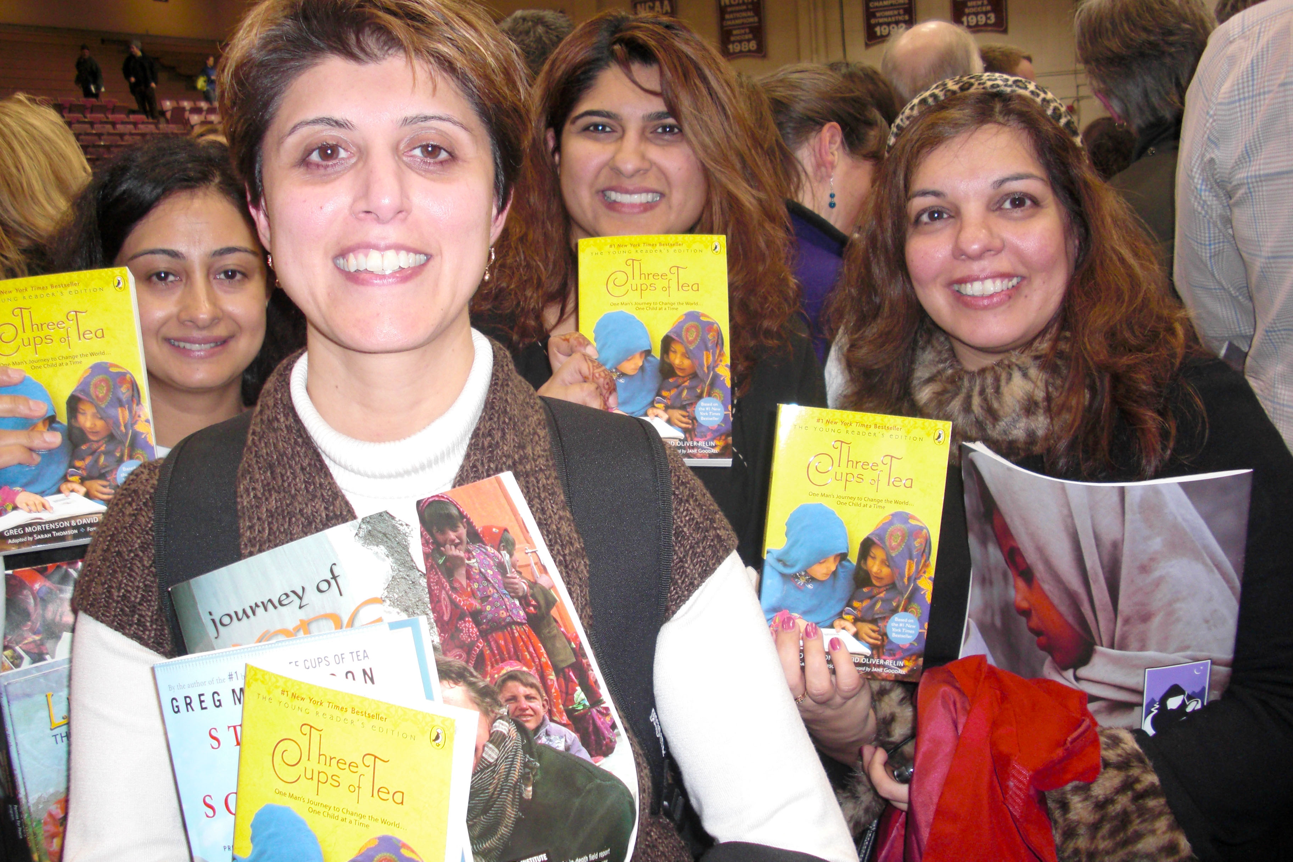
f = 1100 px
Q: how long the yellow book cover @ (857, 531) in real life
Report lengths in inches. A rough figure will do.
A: 8
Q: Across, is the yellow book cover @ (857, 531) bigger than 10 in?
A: No.
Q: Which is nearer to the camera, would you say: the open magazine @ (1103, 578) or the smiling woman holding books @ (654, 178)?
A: open magazine
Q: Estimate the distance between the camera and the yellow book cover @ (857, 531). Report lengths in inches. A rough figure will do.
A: 32
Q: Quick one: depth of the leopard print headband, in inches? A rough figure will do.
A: 36
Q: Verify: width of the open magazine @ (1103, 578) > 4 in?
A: Yes.
